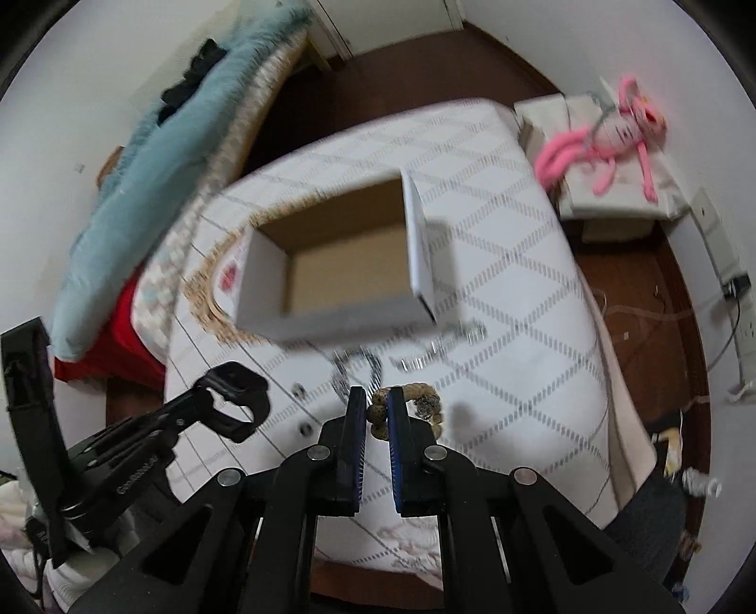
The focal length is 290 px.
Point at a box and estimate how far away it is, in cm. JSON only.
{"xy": [339, 267], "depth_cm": 31.3}
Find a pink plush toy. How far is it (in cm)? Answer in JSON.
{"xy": [594, 148], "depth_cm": 45.6}
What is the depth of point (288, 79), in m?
1.666
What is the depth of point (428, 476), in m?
0.070
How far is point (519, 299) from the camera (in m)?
0.234
